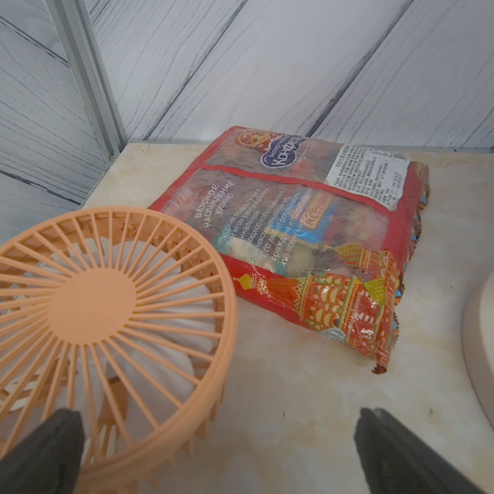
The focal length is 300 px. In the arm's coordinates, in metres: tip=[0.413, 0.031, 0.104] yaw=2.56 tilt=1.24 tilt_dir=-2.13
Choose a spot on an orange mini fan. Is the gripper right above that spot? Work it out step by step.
Orange mini fan: at (93, 302)
Where the gripper would land: (207, 421)
Error right in the image ~ -0.055 m
Error up in the image ~ 0.050 m
Image right, in the arm's axes = (cos(yaw), sin(yaw)) = (cos(2.56), sin(2.56)) = (-0.836, 0.549)
Image up, in the arm's axes = (-sin(yaw), cos(yaw)) = (-0.549, -0.836)
Move = error right * image right + error up * image up = -0.055 * (-0.836, 0.549) + 0.050 * (-0.549, -0.836) = (0.019, -0.072) m
New position = tip + move = (0.413, 0.031) + (0.019, -0.072) = (0.432, -0.041) m
Length of the move = sqrt(0.019**2 + (-0.072)**2) = 0.074 m
Lined up (within 0.02 m)? 0.074 >= 0.02, so no
